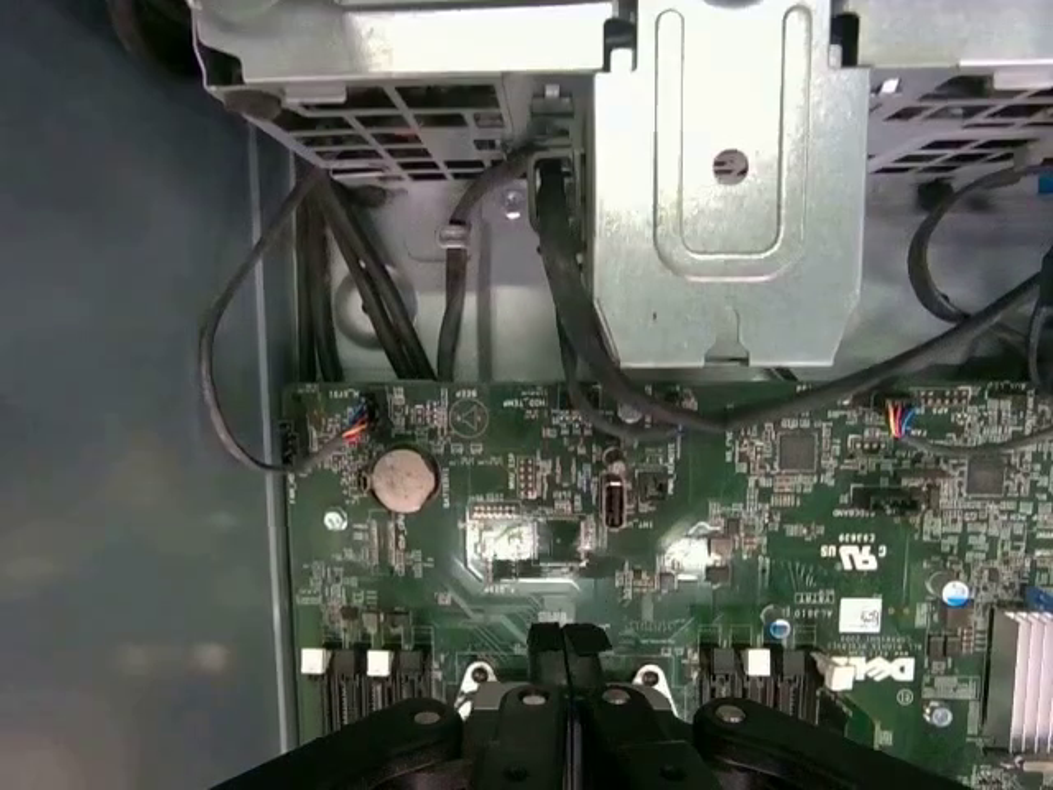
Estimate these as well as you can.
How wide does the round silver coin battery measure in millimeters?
21 millimeters
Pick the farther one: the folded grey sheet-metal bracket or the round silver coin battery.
the round silver coin battery
